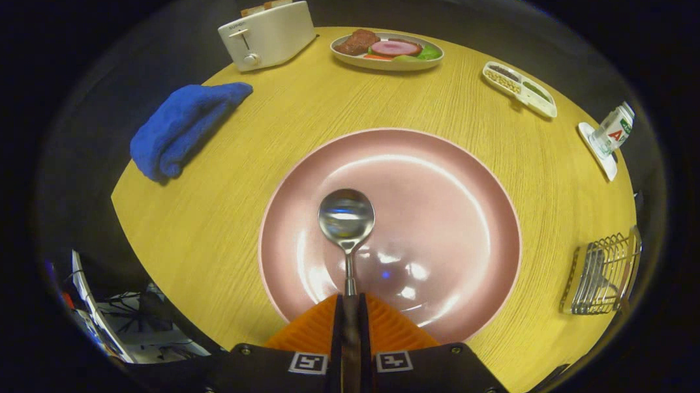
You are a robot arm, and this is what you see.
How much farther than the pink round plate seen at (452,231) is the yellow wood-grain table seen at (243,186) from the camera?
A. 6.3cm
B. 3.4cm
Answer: B
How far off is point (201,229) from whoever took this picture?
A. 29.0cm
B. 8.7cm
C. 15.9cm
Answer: C
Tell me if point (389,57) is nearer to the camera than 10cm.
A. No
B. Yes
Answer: A
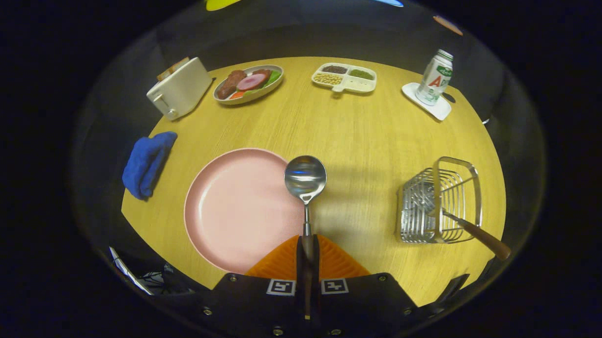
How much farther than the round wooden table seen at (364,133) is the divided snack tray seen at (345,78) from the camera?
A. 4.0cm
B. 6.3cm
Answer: B
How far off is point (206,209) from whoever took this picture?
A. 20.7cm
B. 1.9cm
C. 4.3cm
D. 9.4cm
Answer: A
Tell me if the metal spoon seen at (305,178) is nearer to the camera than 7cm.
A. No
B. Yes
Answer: A
